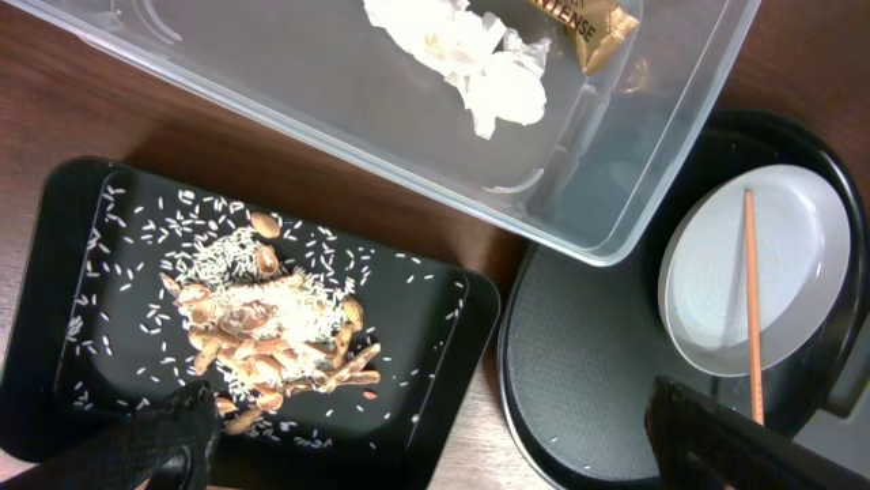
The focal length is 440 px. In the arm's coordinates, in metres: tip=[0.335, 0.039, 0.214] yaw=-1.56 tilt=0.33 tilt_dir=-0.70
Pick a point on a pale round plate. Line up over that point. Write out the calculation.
Pale round plate: at (802, 222)
Where the gripper would land: (365, 227)
Offset right in the picture ≈ 0.382 m
Offset up in the picture ≈ -0.005 m
Picture right, in the arm's axes = (cos(yaw), sin(yaw)) = (cos(-1.56), sin(-1.56)) = (0.011, -1.000)
Picture up, in the arm's axes = (-sin(yaw), cos(yaw)) = (1.000, 0.011)
Move = offset right × picture right + offset up × picture up = 0.382 × (0.011, -1.000) + (-0.005) × (1.000, 0.011) = (-0.001, -0.382) m
Goal = tip + move = (0.335, 0.039) + (-0.001, -0.382) = (0.334, -0.343) m
Length of the move = √((-0.001)² + (-0.382)²) = 0.382 m
Already lined up (within 0.02 m)? 0.382 ≥ 0.02, so no
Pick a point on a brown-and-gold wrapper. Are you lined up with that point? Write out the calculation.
Brown-and-gold wrapper: at (600, 22)
Where the gripper would land: (365, 227)
Offset right in the picture ≈ 0.149 m
Offset up in the picture ≈ 0.134 m
Picture right, in the arm's axes = (cos(yaw), sin(yaw)) = (cos(-1.56), sin(-1.56)) = (0.011, -1.000)
Picture up, in the arm's axes = (-sin(yaw), cos(yaw)) = (1.000, 0.011)
Move = offset right × picture right + offset up × picture up = 0.149 × (0.011, -1.000) + 0.134 × (1.000, 0.011) = (0.136, -0.148) m
Goal = tip + move = (0.335, 0.039) + (0.136, -0.148) = (0.471, -0.109) m
Length of the move = √(0.136² + (-0.148)²) = 0.201 m
Lined up (within 0.02 m)? 0.201 ≥ 0.02, so no
